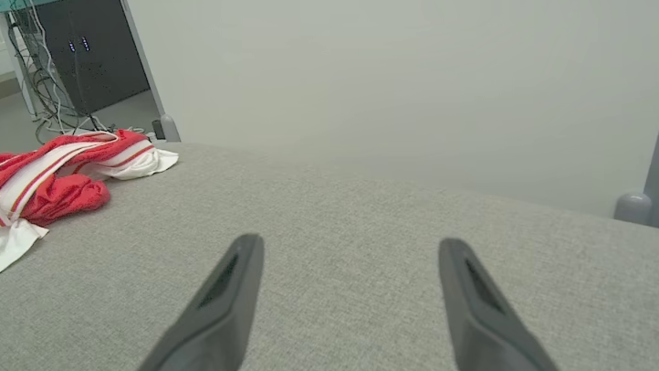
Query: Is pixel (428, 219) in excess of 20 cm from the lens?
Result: yes
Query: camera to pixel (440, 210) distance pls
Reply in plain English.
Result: I'd estimate 35 cm.
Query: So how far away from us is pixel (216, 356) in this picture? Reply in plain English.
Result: Roughly 8 cm from the viewpoint.
